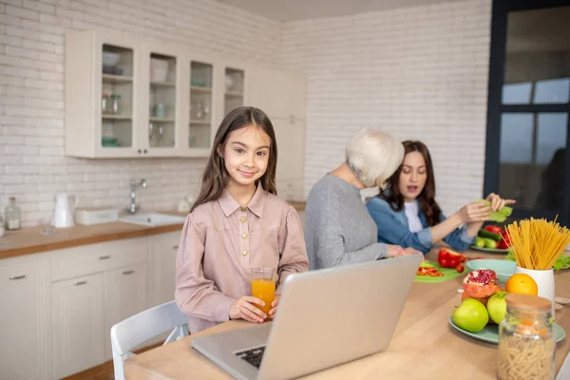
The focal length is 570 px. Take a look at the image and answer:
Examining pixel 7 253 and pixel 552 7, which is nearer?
pixel 7 253

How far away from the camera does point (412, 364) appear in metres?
1.41

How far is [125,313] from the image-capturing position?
383 cm

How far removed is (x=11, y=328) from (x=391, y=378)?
2.59 m

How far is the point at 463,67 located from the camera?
5078 millimetres

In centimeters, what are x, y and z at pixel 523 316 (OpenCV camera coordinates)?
(53, 28, 126)

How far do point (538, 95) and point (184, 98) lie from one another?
9.99 feet

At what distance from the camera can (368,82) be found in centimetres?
562

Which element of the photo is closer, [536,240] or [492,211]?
[536,240]

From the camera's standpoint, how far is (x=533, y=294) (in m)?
1.58

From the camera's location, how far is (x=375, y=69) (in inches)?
219

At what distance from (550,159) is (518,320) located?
4.16 m

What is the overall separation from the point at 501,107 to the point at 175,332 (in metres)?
3.97

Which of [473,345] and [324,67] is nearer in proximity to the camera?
[473,345]

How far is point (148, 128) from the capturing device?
426 cm

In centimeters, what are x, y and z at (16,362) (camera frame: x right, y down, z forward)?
(-152, 98, 321)

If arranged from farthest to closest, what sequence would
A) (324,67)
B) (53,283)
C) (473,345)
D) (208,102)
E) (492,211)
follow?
(324,67), (208,102), (53,283), (492,211), (473,345)

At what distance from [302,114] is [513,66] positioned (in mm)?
2108

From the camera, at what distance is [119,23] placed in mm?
4359

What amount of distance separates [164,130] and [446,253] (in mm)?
2616

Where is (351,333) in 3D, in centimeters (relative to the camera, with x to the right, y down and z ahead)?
(15, 34, 133)

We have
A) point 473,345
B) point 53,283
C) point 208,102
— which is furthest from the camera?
point 208,102

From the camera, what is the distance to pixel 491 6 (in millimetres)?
4902
